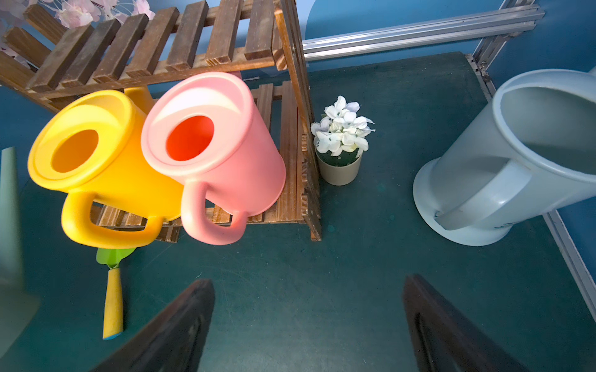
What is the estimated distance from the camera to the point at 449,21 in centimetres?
43.6

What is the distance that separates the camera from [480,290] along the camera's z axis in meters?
0.310

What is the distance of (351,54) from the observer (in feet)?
1.573

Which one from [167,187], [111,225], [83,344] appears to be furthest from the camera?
[83,344]

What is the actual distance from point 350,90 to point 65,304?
72.5cm

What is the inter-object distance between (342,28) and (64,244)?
0.760 metres

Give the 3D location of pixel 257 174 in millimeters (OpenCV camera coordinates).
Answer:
(-37, -4, 195)

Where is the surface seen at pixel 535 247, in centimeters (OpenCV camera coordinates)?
(36.5, 9.9, 32.0)

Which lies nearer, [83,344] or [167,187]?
[167,187]

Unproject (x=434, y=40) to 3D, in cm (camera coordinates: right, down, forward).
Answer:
(29.2, -27.6, 44.5)

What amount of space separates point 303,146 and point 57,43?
0.322 meters

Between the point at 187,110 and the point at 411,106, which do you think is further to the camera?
the point at 411,106

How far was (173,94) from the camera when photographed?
18.5cm

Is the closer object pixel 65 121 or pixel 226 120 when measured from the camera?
pixel 226 120

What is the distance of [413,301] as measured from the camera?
8.5 cm

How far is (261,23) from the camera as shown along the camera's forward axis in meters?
0.205

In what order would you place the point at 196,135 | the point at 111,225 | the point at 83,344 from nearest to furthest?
the point at 196,135 → the point at 111,225 → the point at 83,344

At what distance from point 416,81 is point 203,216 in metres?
0.536

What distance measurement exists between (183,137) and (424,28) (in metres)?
0.523

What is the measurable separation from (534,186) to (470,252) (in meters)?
0.190

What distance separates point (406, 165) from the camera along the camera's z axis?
1.337 ft

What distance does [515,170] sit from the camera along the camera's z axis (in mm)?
174

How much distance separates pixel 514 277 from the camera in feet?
1.013
